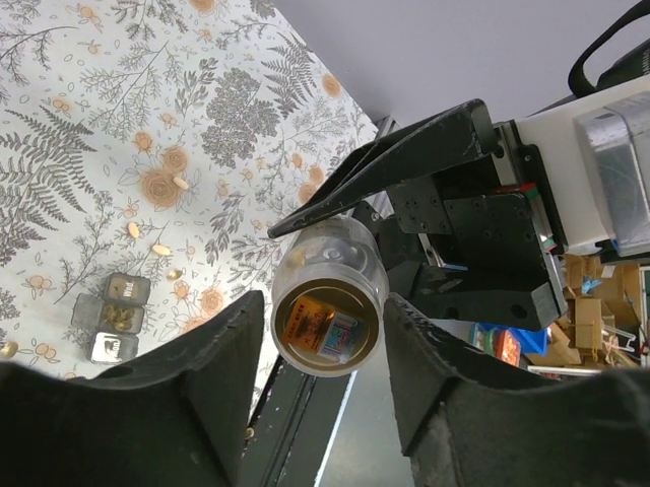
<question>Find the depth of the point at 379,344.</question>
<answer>Approx. 14.2 centimeters</answer>
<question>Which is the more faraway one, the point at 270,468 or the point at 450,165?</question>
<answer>The point at 270,468</answer>
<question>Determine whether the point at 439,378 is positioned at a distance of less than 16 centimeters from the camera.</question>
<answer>Yes</answer>
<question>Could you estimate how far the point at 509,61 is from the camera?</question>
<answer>Approx. 61.7 centimeters</answer>
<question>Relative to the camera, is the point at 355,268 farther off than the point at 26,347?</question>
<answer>No</answer>
